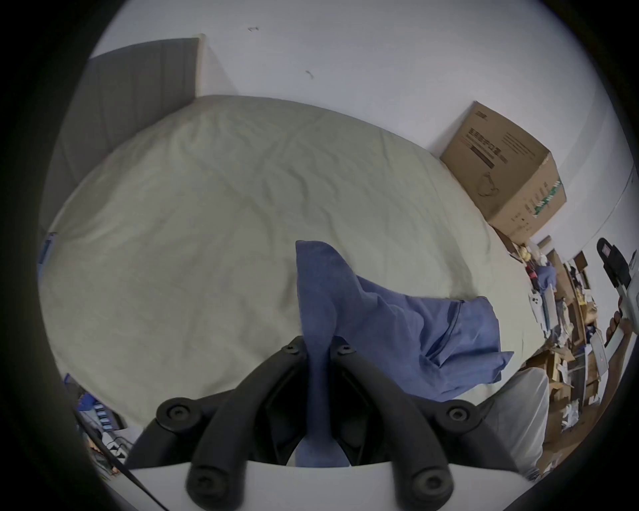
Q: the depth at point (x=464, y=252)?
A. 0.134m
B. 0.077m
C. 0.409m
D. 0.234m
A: C
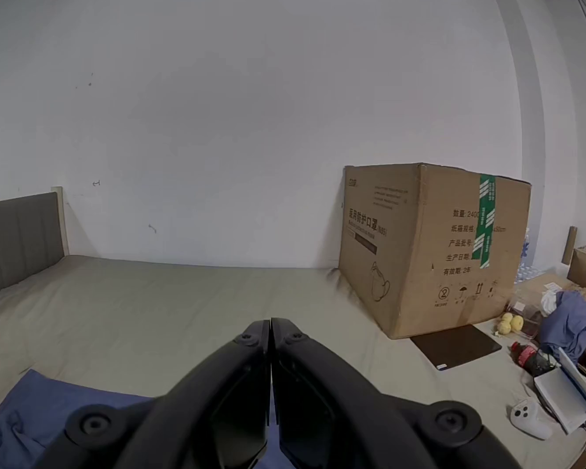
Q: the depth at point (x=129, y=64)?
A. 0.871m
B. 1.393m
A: A
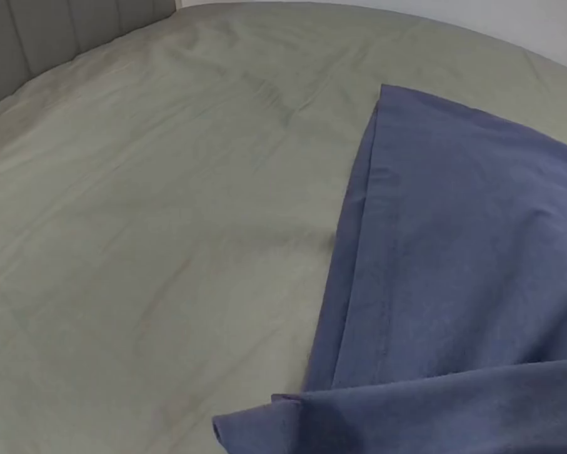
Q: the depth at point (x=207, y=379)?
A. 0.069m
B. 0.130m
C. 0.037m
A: B
